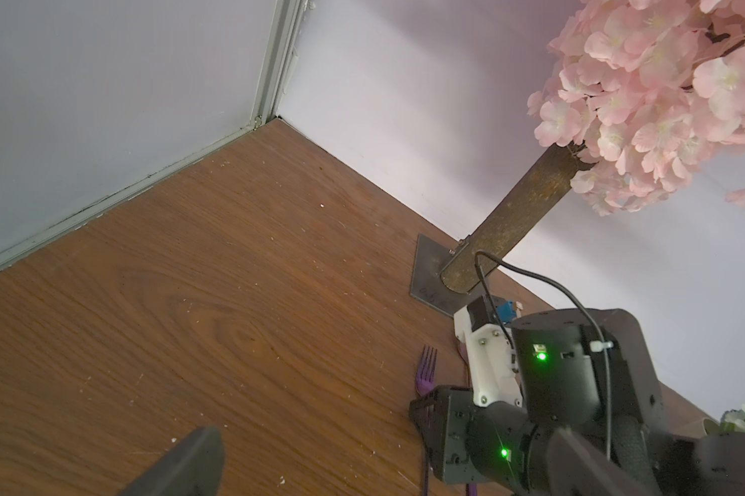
In order to align with the fork at pixel (429, 355), should the arm translate left or right? Reply in plain English. My answer: right.
What is the depth gap between the gripper fingertips and the fork at pixel (429, 355), along the approach direction only? Reply in plain English. 0.278 metres.
